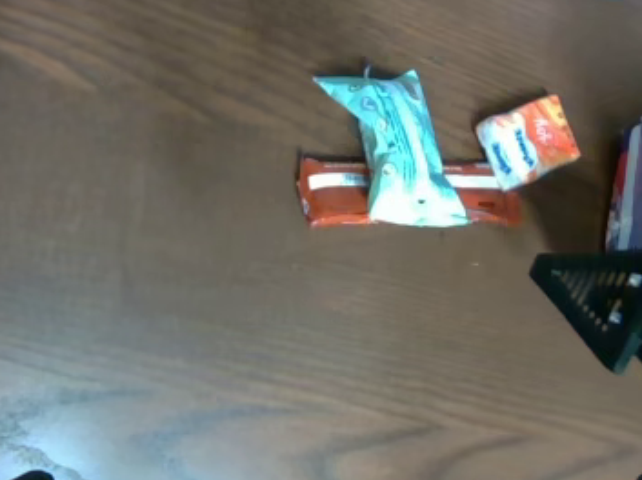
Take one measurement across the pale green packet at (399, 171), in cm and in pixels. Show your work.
Real span ≈ 10.6 cm
Opposite edges: (366, 76), (418, 225)
Span in pixels = √((418 − 366)² + (225 − 76)²) = 158 px
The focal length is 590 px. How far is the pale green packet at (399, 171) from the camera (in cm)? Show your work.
Distance from the camera = focal length × real span / span in pixels = 590 × 10.6 / 158 = 39.6 cm
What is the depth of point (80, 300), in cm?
37.1
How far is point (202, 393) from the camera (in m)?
0.40
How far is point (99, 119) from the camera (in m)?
0.37
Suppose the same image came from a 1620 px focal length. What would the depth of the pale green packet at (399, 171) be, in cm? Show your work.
Distance from the camera = focal length × real span / span in pixels = 1620 × 10.6 / 158 = 108.7 cm
